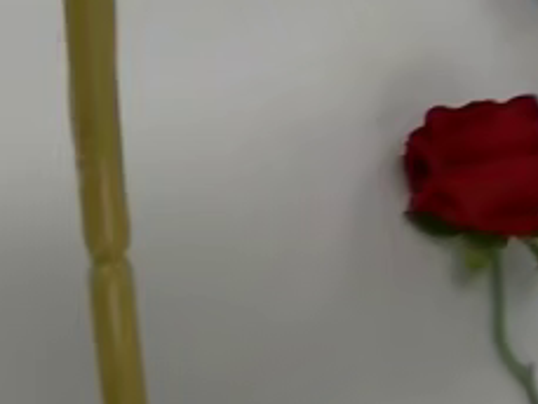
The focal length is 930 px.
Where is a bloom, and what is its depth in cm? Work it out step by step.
Pixel: (506, 170)
Edge pixels: (482, 103), (500, 235)
Span in pixels = √((500 - 482)² + (235 - 103)²) = 133 px
Actual span ≈ 6.4 cm
Distance from the camera = focal length × actual span / span in pixels = 930 × 6.4 / 133 = 44.8 cm
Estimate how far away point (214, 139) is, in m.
0.42
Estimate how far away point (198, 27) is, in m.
0.43
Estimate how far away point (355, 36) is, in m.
0.48
